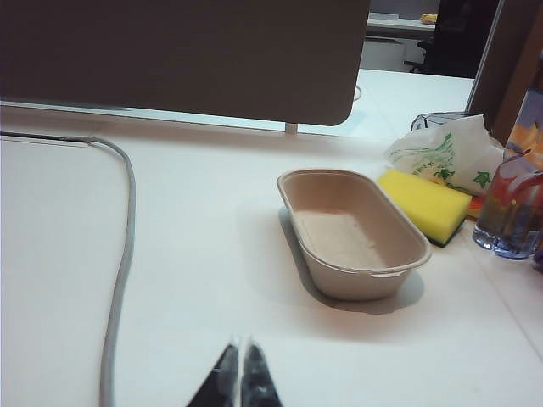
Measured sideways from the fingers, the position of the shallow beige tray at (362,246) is 0.09 m right.
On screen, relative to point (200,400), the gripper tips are higher.
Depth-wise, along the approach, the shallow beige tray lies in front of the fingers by 0.26 m.
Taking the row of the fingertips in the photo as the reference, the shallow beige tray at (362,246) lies above it.
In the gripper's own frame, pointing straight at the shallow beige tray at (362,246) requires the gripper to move down.
